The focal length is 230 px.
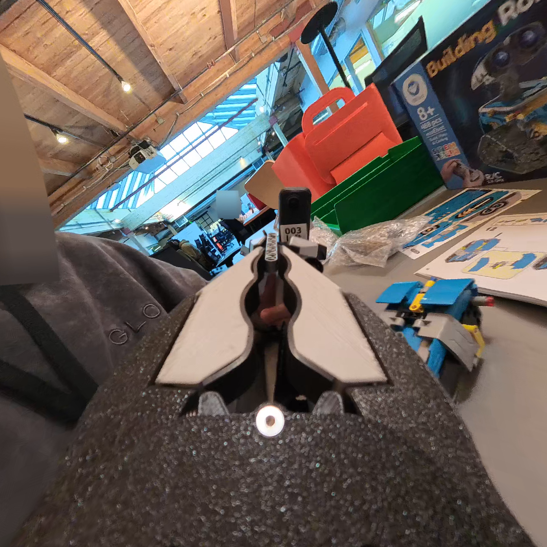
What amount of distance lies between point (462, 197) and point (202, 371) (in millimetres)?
509

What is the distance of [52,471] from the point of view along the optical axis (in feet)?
0.520

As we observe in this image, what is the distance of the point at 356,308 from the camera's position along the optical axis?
88mm

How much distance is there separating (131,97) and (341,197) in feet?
15.368

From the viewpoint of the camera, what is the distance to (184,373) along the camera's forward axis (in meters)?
0.065

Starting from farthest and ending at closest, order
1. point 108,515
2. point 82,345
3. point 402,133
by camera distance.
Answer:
point 402,133 > point 82,345 > point 108,515

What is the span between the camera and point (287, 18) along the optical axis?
13.054ft

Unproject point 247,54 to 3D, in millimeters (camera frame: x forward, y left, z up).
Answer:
(4123, 466, 3886)

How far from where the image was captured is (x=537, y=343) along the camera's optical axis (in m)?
0.169

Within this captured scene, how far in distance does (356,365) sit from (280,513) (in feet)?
0.126

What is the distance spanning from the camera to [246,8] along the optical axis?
3.507m

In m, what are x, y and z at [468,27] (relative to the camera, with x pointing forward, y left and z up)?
(0.271, -0.228, 0.288)

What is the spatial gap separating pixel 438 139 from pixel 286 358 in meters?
0.496

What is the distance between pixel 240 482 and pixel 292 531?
1.1 cm

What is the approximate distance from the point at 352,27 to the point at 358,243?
672.3 centimetres

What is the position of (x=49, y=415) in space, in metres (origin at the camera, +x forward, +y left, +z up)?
(0.178, 0.171, -0.108)

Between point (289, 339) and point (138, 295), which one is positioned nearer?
point (289, 339)

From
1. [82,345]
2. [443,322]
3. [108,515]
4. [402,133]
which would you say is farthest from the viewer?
[402,133]

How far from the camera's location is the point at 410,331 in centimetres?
19.0

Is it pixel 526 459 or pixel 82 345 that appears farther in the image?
pixel 82 345

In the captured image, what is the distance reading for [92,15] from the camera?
2.444 m

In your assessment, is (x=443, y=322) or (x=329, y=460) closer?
(x=329, y=460)

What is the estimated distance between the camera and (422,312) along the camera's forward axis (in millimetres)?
190
